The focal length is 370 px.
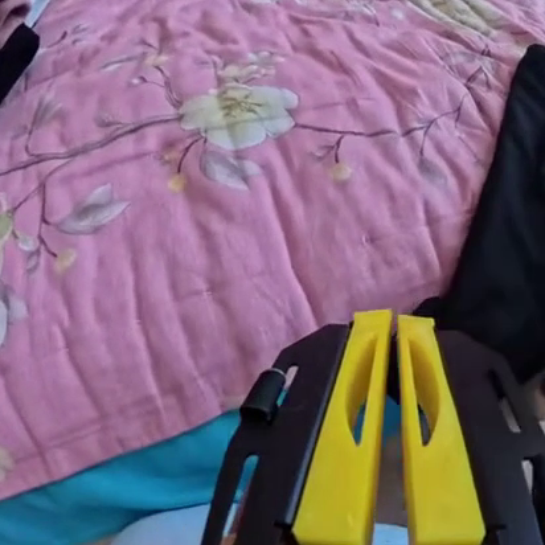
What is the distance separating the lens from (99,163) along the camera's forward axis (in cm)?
27.1

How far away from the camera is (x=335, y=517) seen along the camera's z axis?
2.32 inches

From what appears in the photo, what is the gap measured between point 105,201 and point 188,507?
208mm

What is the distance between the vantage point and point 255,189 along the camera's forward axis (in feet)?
0.837

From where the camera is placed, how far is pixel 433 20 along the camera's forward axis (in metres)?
0.385

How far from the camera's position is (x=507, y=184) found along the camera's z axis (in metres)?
0.244

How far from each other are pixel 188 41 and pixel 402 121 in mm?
231

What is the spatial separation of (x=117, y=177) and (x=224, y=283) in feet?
0.395

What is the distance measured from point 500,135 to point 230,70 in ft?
0.802

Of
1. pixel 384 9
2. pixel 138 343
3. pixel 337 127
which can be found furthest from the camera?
pixel 384 9

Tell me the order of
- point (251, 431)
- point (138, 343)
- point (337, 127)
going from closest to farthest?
point (251, 431), point (138, 343), point (337, 127)

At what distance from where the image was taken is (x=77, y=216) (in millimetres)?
253

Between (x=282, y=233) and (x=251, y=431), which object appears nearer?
(x=251, y=431)

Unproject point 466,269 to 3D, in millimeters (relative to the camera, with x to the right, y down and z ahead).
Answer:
(126, -4, 222)

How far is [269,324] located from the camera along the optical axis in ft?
0.713

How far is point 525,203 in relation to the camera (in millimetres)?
239

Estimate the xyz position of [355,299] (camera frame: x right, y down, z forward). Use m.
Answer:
(0.050, 0.016, 0.222)

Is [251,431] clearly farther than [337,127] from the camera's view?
No

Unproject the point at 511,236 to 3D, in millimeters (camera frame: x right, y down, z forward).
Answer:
(169, -30, 230)

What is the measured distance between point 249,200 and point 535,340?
231 mm

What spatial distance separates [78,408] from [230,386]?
96 millimetres

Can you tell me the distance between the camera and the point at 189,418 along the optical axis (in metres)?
0.208
